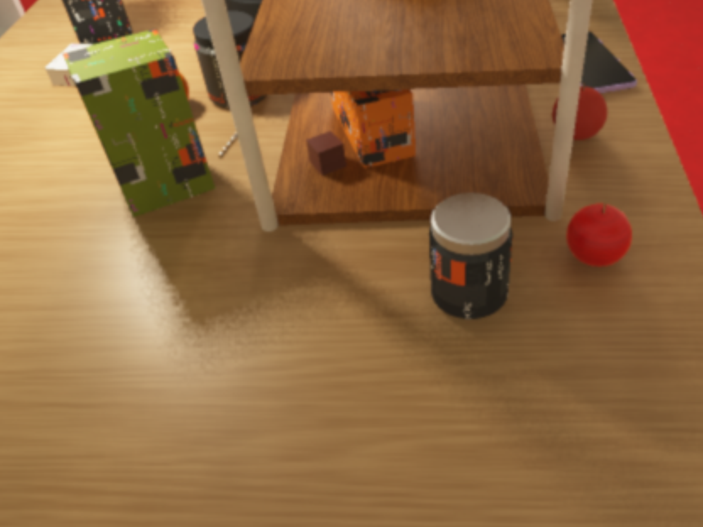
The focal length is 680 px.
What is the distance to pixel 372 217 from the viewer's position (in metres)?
0.703

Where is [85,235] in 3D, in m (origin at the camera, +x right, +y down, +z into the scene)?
(-0.274, -0.029, 0.740)

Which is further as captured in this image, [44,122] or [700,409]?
[44,122]

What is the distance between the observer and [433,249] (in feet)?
1.846

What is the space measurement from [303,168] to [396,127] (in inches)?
4.49

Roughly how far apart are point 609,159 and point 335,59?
1.097ft

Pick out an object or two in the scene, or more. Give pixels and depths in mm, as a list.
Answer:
- cube (326, 152): 734 mm
- box (142, 119): 690 mm

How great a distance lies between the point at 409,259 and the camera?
0.662 metres

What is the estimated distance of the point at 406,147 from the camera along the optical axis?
0.747 meters

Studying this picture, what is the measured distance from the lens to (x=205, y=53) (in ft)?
2.766

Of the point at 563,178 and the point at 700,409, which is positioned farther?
the point at 563,178

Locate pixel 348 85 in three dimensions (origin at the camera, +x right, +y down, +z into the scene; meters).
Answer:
(-0.001, -0.156, 0.600)

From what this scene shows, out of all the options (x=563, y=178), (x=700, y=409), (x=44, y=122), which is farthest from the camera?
(x=44, y=122)

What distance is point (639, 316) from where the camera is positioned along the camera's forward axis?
0.579 metres

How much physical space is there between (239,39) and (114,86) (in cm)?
22.0

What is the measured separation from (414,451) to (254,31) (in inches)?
16.72

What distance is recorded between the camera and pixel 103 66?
0.661 meters

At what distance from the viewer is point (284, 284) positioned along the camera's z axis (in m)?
0.656
